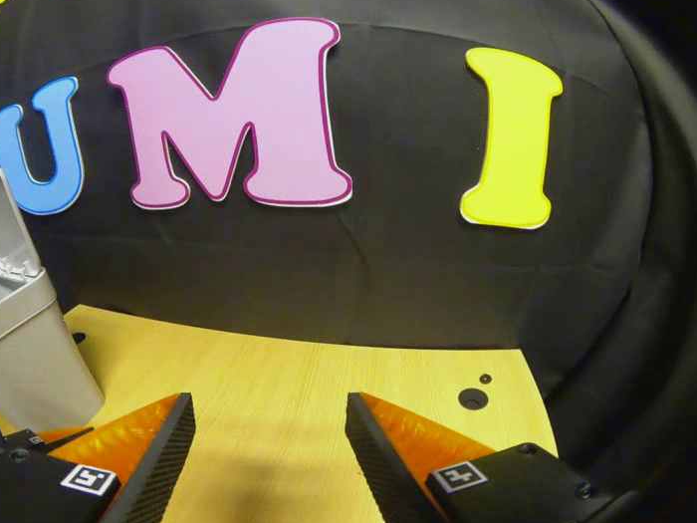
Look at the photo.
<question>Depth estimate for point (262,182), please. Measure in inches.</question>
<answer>16.5 inches</answer>
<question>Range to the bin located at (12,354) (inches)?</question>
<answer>8.4 inches</answer>
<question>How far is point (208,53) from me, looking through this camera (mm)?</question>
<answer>318 millimeters</answer>
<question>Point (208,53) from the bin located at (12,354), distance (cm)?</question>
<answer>54.0 centimeters</answer>
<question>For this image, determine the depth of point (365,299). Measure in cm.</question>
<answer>53.6 centimeters</answer>
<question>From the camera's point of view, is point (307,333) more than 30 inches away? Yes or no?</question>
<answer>No</answer>
